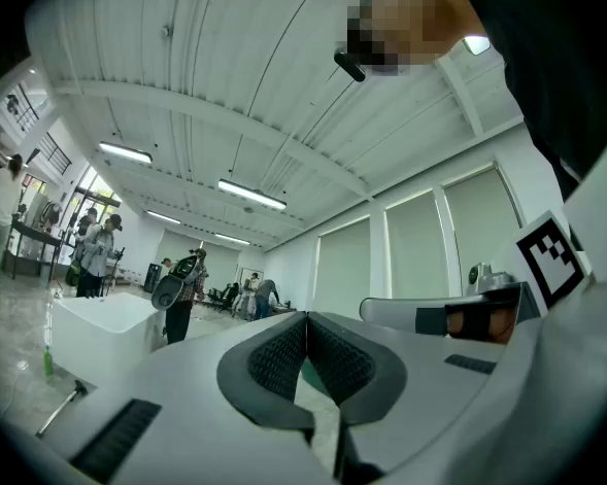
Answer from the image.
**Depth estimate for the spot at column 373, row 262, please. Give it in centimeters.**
Maybe 222 cm.

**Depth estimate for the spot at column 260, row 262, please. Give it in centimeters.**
Maybe 583 cm.

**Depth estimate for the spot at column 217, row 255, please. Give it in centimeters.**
Maybe 517 cm.

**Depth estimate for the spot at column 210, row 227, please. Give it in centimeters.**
Maybe 459 cm.

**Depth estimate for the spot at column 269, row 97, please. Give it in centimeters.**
Maybe 125 cm.

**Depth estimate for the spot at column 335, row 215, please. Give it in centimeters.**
Maybe 334 cm.

